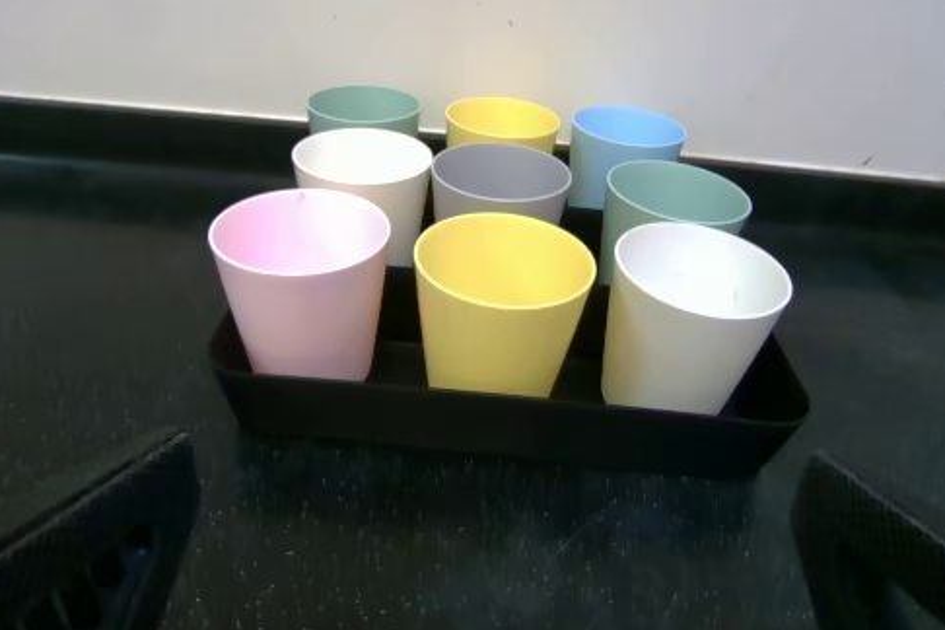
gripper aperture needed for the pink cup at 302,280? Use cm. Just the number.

6.5

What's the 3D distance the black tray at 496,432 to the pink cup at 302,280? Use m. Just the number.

0.104

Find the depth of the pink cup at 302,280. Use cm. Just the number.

24.0

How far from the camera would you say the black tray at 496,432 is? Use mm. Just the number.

269

